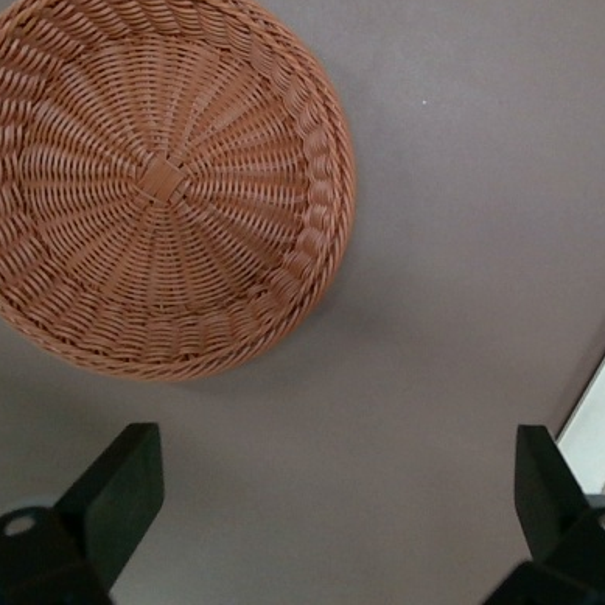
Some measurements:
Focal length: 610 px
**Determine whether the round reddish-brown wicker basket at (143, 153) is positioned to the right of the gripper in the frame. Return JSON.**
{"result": false}

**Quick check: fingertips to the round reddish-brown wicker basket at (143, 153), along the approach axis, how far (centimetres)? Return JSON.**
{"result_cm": 31.4}

